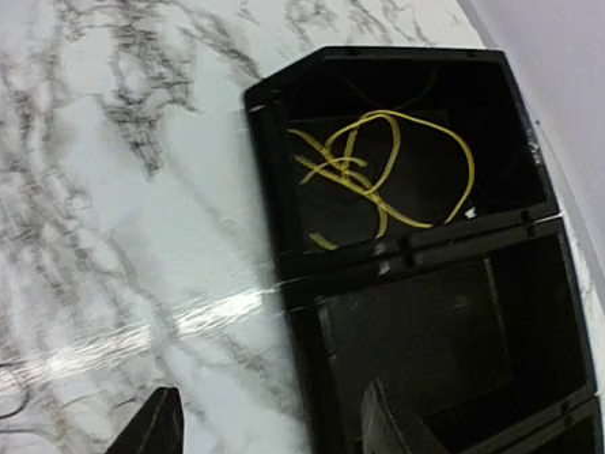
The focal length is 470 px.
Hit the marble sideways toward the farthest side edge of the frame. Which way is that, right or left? Right
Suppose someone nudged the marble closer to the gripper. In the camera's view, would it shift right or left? Right
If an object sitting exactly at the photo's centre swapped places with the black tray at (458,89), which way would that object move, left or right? Right
